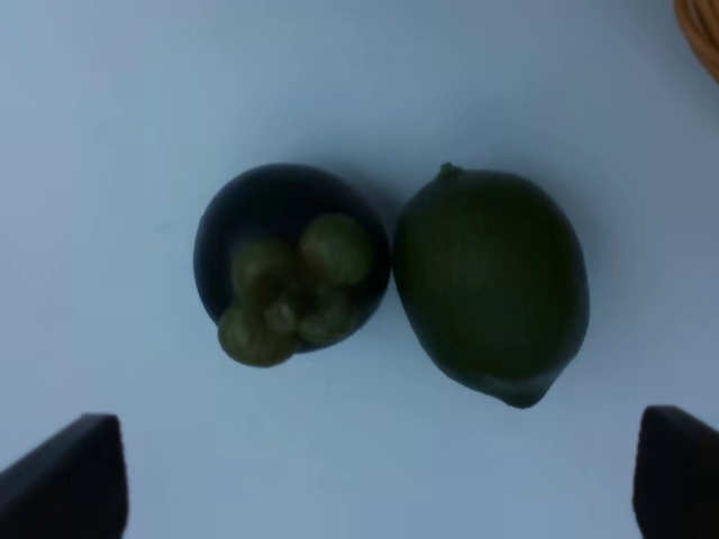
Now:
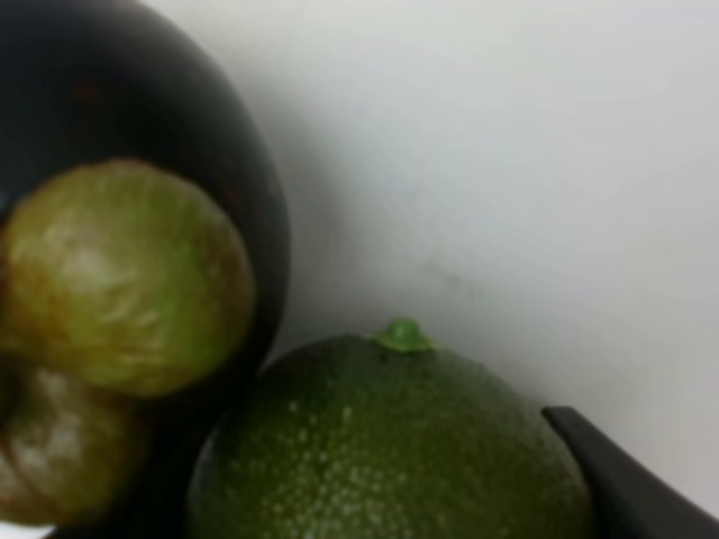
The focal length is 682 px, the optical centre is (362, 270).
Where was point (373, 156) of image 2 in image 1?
[408, 141]
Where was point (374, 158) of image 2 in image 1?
[409, 142]
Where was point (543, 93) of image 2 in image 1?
[470, 83]
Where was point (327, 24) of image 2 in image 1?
[367, 95]
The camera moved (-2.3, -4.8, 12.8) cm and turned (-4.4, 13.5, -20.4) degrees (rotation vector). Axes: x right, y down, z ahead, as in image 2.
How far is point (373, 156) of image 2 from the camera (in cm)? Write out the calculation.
In image 1: (408, 141)
Lens distortion: small
Corrected for the turn = (408, 141) rotated by (4.4, -13.5, 20.4) degrees = (302, 82)
Disparity in y = 82 - 156 = -74 px
Pixels from centre = 82 - 270 = -188 px
Depth = (focal length * move down - pixels from centre * move ahead) / disparity = (682 * (-4.8) - (-188) * 12.8) / (-74) = (-3273.6 - (-2406.4)) / (-74) = -867.2 / (-74) = 11.7 cm
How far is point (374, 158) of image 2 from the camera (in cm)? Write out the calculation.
In image 1: (409, 142)
Lens distortion: small
Corrected for the turn = (409, 142) rotated by (4.4, -13.5, 20.4) degrees = (302, 84)
Disparity in y = 84 - 158 = -74 px
Pixels from centre = 84 - 270 = -186 px
Depth = (focal length * move down - pixels from centre * move ahead) / disparity = (682 * (-4.8) - (-186) * 12.8) / (-74) = (-3273.6 - (-2380.8)) / (-74) = -892.8 / (-74) = 12.1 cm
